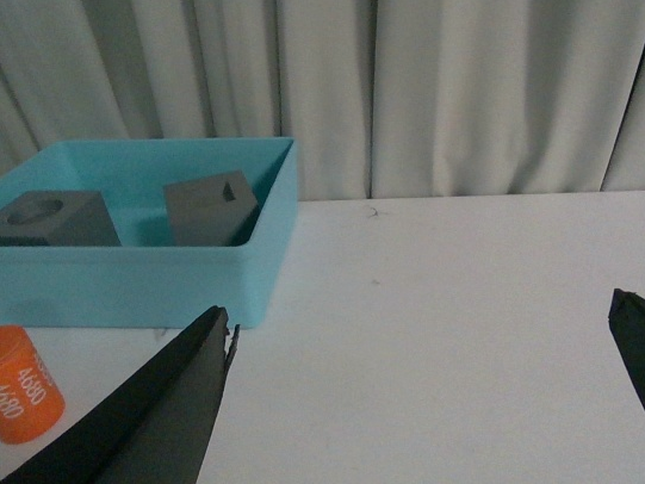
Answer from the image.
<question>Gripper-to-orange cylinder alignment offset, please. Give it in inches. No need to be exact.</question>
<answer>Left 10 in, down 9 in.</answer>
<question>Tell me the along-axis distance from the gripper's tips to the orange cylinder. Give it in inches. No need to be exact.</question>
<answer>6 in.</answer>
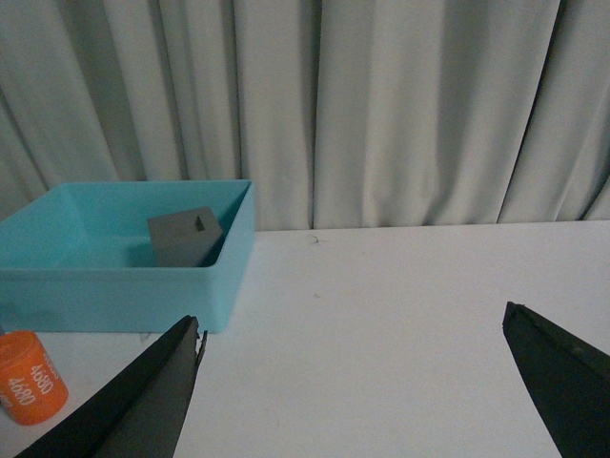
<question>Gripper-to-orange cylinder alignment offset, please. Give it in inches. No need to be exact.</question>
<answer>Left 10 in, down 9 in.</answer>
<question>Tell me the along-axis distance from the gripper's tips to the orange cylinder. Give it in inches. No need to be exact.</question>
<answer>6 in.</answer>
